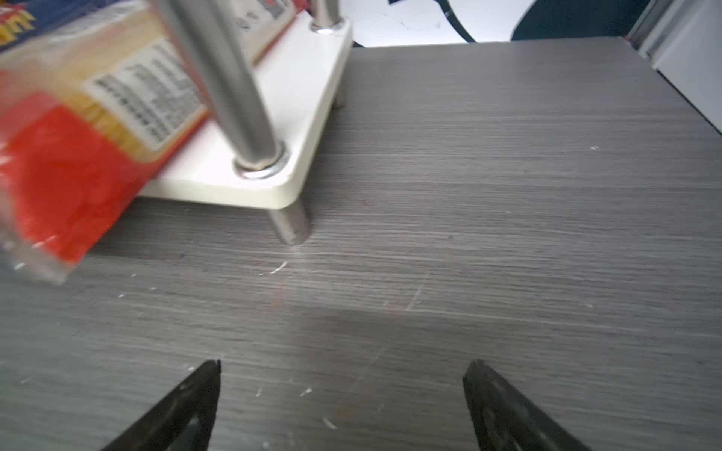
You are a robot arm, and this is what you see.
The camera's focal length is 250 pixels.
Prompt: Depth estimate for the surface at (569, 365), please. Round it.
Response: 13 cm

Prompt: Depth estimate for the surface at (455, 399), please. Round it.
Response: 12 cm

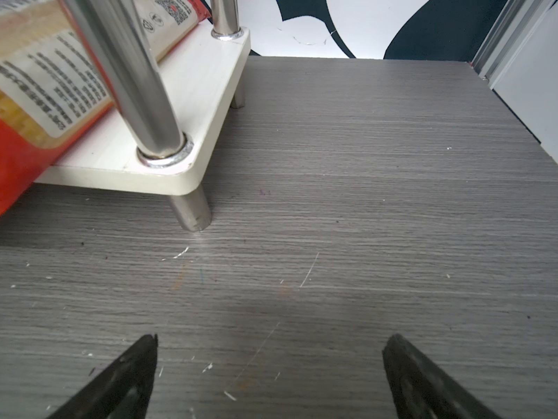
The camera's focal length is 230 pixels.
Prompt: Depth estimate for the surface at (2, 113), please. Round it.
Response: 10 cm

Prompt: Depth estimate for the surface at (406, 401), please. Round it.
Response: 8 cm

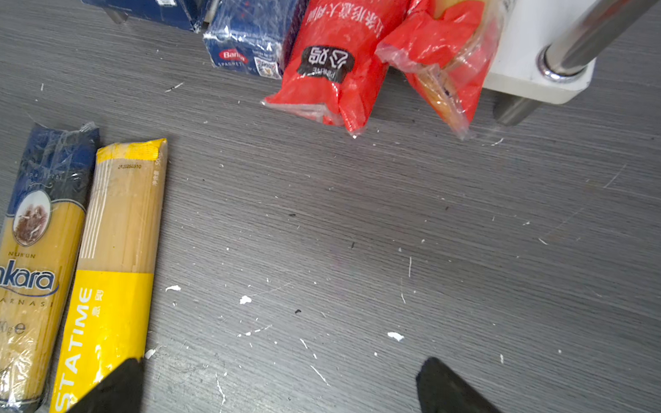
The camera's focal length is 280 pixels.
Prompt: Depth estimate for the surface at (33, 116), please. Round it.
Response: 30 cm

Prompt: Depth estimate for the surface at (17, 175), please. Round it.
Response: 26 cm

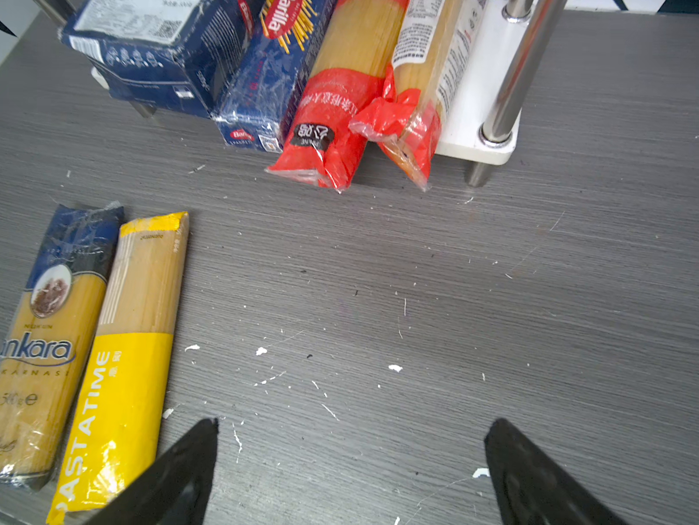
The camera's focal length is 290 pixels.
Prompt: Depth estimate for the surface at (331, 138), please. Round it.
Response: 25 cm

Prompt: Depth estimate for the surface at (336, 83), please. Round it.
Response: 26 cm

